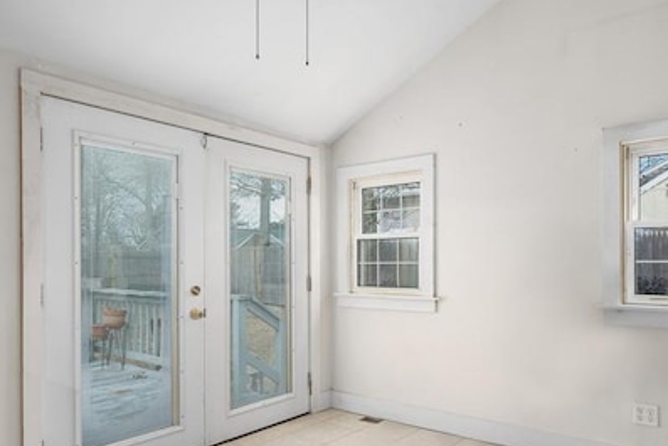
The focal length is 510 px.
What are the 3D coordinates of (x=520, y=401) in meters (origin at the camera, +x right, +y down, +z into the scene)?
(1.31, 1.25, 3.36)

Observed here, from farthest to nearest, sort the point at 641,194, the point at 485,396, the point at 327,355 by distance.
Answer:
the point at 327,355
the point at 485,396
the point at 641,194

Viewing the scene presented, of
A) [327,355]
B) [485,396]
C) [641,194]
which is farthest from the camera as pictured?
[327,355]

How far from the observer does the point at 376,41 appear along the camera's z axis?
366 cm

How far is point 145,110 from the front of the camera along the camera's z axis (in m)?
3.39

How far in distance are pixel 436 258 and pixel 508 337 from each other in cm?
82

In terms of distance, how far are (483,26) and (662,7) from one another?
3.86 ft

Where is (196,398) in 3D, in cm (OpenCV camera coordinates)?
(-93, 121, 353)

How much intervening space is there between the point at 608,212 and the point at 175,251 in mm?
2803

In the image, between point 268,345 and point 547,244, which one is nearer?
point 547,244

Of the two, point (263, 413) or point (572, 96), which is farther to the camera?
point (263, 413)

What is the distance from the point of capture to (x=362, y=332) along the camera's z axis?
4.35 metres

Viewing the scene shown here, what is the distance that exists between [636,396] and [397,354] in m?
1.80

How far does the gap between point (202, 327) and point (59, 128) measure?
4.88ft

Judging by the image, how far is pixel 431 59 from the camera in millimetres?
4009

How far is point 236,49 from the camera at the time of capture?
335cm

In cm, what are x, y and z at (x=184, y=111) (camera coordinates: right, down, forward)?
(-98, -73, 360)

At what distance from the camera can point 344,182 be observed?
4.53 metres

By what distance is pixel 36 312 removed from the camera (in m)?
2.86

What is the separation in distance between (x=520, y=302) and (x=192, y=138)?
253 centimetres

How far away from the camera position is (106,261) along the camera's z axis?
319cm

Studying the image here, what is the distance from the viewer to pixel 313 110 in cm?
415

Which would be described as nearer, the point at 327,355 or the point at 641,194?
the point at 641,194
